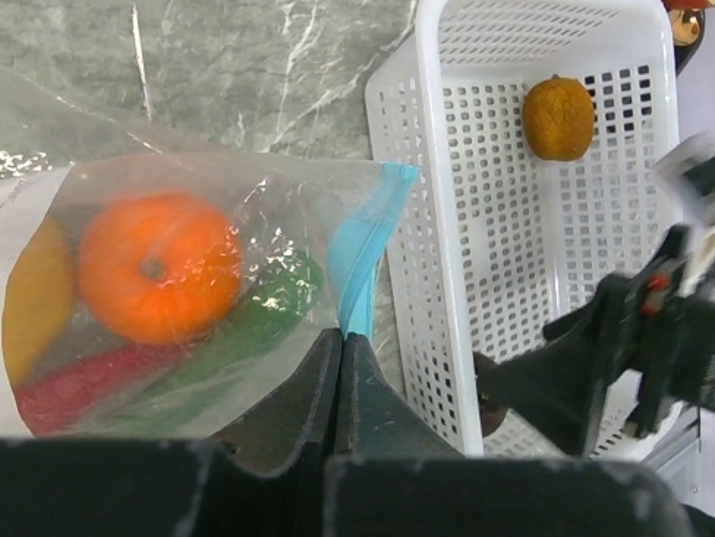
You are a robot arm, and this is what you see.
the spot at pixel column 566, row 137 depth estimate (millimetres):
451
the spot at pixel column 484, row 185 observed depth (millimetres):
466
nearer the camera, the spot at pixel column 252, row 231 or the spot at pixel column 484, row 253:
spot at pixel column 252, row 231
